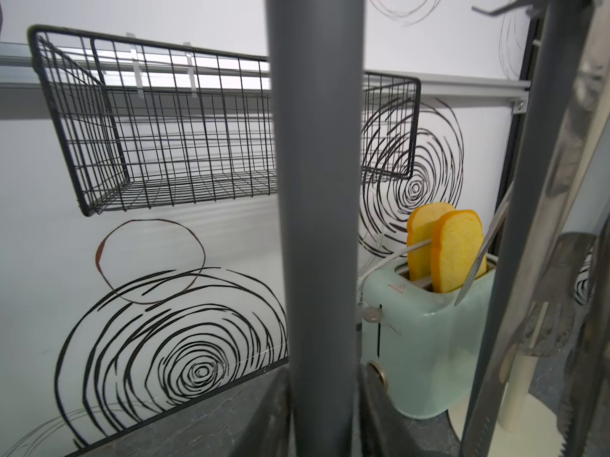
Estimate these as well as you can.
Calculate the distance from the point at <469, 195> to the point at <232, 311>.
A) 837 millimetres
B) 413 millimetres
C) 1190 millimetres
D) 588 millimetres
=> D) 588 millimetres
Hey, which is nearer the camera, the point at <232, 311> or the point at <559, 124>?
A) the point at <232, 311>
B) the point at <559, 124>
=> B) the point at <559, 124>
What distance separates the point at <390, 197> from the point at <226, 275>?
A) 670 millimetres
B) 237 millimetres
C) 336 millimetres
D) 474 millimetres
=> C) 336 millimetres
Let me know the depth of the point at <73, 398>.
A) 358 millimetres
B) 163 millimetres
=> A) 358 millimetres
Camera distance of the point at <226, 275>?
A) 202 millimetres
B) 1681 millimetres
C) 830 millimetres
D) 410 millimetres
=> D) 410 millimetres
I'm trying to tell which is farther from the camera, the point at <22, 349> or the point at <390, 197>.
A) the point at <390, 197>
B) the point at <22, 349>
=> A) the point at <390, 197>
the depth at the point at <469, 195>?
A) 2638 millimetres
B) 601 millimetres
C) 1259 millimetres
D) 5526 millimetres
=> B) 601 millimetres
